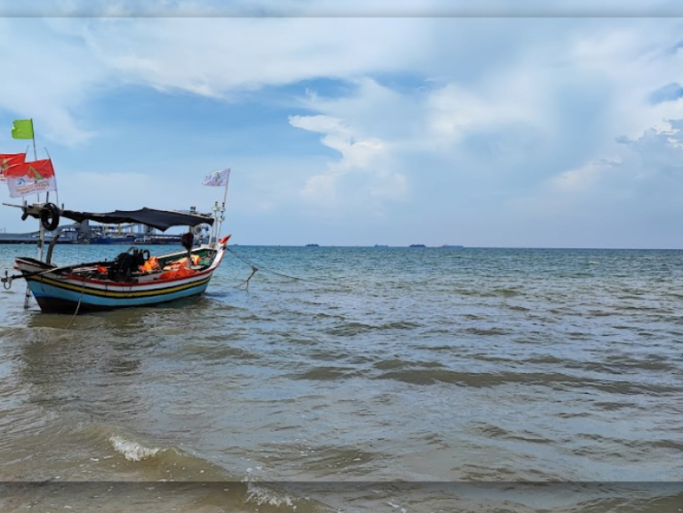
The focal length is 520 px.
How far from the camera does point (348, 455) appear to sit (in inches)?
212

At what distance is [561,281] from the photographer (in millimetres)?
31430

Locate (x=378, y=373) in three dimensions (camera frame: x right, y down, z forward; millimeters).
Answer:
(612, 1992, 8961)

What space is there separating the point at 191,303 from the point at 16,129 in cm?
849

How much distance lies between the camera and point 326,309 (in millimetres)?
17609

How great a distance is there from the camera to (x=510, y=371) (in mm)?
9265

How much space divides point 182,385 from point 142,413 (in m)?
1.44

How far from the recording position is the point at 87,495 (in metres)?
4.11

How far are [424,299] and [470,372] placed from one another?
11.8 metres

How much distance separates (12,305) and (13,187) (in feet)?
23.5

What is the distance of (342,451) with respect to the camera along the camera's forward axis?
5.49 m

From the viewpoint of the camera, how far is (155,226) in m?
16.2

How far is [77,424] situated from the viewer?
5896 mm

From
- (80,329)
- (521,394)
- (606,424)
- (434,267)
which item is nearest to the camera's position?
(606,424)

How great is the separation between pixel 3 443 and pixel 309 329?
870 cm

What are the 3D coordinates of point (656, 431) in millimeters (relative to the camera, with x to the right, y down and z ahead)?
(3717, 2075, 6518)

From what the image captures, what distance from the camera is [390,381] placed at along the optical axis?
8.48 m

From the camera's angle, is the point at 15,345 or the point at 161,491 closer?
the point at 161,491

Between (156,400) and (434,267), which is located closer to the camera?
(156,400)

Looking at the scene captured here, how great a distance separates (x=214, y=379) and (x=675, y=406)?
665 centimetres

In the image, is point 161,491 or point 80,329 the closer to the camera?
point 161,491

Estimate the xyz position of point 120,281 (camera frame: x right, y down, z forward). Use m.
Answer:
(-6.88, 0.80, 15.76)

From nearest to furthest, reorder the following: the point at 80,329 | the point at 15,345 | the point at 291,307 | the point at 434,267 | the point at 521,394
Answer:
the point at 521,394, the point at 15,345, the point at 80,329, the point at 291,307, the point at 434,267
